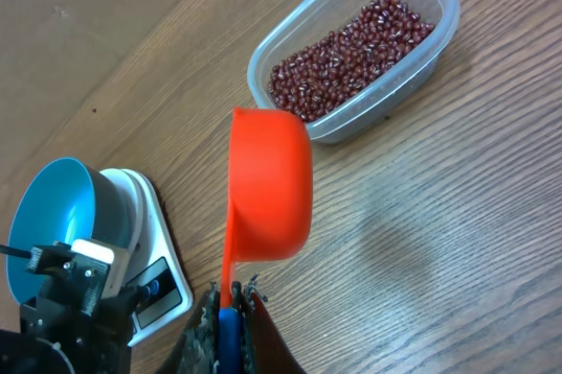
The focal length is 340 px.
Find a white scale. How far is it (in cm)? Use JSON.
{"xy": [155, 274], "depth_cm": 37.6}
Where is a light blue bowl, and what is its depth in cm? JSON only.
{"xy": [71, 208], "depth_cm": 44.2}
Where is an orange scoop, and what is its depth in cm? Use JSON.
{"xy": [269, 215], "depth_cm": 9.6}
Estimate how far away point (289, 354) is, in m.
0.060
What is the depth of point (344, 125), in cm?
26.1
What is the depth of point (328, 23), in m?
0.311
